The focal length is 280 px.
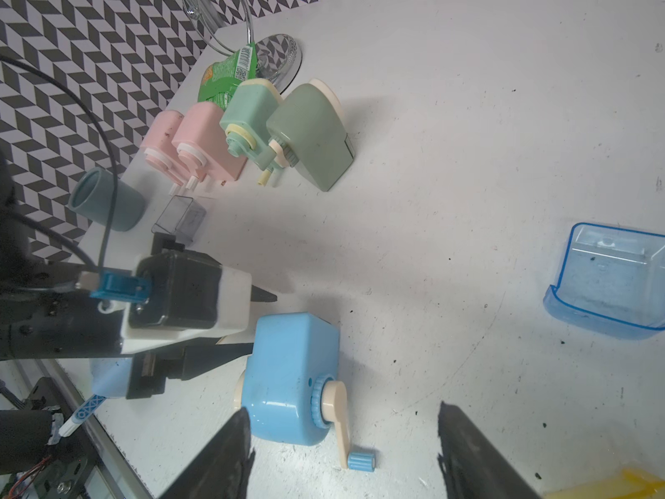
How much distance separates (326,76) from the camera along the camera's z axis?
406 millimetres

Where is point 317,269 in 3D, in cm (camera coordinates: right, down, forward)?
(-1.5, 1.9, 27.8)

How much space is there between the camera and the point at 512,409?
0.19m

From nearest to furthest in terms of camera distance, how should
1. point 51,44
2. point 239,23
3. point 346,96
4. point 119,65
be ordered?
point 346,96, point 51,44, point 119,65, point 239,23

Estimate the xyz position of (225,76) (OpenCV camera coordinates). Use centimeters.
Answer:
(-16.8, -25.2, 43.2)

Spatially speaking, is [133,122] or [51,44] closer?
[51,44]

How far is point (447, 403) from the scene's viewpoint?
0.651 ft

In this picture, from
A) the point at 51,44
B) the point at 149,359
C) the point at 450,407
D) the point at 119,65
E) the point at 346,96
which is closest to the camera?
the point at 450,407

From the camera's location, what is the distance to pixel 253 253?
31.5cm

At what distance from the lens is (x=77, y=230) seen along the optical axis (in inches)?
21.52

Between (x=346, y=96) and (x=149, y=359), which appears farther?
(x=346, y=96)

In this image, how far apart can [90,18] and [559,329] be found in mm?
844

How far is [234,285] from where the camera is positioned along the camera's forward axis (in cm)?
15.3

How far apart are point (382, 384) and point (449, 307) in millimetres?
77

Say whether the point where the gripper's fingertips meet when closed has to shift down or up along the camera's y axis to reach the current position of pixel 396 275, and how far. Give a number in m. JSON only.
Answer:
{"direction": "up", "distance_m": 0.031}

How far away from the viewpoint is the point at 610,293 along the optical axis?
19.3 cm

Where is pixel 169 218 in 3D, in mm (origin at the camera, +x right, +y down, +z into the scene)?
(-243, -43, 403)

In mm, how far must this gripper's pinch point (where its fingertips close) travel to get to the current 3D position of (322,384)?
107

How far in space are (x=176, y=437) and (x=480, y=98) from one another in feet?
1.43

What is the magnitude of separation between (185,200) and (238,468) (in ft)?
1.28

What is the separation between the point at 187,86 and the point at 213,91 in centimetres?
25.6

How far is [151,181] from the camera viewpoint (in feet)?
1.63

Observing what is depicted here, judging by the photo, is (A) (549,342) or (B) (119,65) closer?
(A) (549,342)

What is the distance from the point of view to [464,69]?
0.32 m

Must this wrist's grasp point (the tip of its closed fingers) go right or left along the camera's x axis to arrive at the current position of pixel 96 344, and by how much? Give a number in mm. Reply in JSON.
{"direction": "left", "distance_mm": 148}

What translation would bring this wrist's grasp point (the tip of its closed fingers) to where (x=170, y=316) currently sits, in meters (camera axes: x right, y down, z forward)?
(-0.073, -0.025, 0.027)

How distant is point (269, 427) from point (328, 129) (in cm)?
25.0
